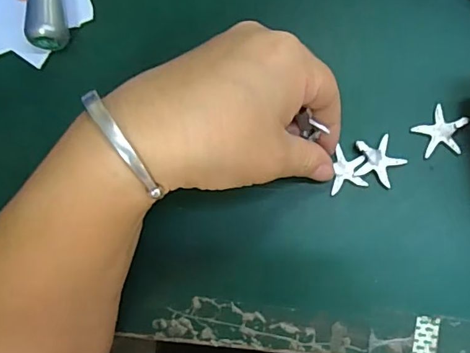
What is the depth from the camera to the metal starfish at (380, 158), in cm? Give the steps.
Opposite edges: (387, 133), (387, 189)
Physical span across the view ≈ 3.1 cm
Span in pixels = 189 - 133 = 56 px
Focal length ≈ 490 px
Depth = focal length * physical span / span in pixels = 490 * 3.1 / 56 = 27.1 cm
